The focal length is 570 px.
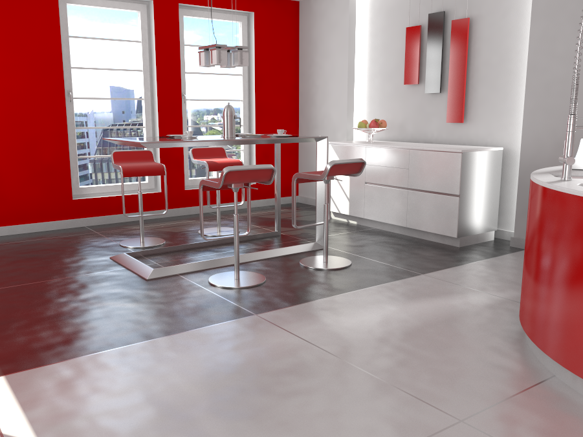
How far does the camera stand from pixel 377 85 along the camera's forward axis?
22.0 feet

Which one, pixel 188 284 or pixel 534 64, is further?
pixel 534 64

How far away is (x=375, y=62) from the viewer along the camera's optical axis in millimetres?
6690

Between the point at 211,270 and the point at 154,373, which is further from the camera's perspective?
the point at 211,270

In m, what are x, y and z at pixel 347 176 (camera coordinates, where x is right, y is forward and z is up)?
(0.61, 6.28, 0.46)

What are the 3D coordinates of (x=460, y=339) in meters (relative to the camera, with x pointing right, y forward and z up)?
(0.91, 3.10, -0.65)

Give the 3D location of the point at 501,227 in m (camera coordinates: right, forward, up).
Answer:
(2.03, 5.58, -0.09)

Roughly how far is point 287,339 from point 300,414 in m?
0.78

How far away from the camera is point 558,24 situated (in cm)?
471

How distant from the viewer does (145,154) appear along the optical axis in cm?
544

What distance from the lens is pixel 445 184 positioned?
17.1 feet

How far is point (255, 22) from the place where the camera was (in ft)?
23.1

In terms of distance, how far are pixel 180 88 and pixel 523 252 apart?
4.05 meters

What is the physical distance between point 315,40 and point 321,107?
83cm

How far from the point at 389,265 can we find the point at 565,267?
2129 millimetres

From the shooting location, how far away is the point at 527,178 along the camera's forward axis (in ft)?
16.7

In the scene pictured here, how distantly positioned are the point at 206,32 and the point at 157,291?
395 cm

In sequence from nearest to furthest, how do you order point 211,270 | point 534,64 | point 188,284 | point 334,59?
1. point 188,284
2. point 211,270
3. point 534,64
4. point 334,59

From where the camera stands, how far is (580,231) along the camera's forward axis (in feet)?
7.94

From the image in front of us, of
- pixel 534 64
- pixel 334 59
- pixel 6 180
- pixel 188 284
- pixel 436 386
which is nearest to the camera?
pixel 436 386

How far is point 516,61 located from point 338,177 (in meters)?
2.13

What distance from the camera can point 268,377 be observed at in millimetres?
2639
